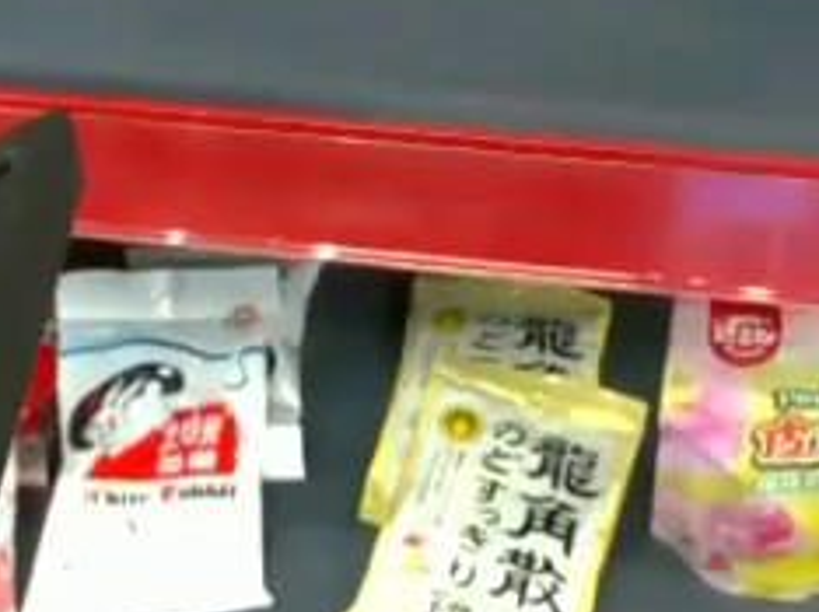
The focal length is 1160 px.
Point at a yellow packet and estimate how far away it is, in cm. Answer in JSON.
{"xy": [481, 578], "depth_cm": 64.5}
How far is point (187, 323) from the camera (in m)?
0.723
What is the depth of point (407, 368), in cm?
74.0
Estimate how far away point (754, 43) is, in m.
0.324
